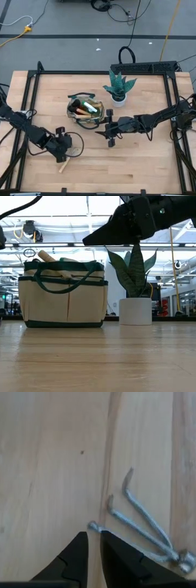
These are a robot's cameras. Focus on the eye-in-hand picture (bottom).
### how far left-right is the wooden-handled rake at pixel [141, 529] relative to the hand
Report lengths in cm. No need to be exact.
3 right

### Is the gripper going to be short of the wooden-handled rake at pixel [141, 529] even after moving 3.5 centimetres in the direction it points?
Nope.

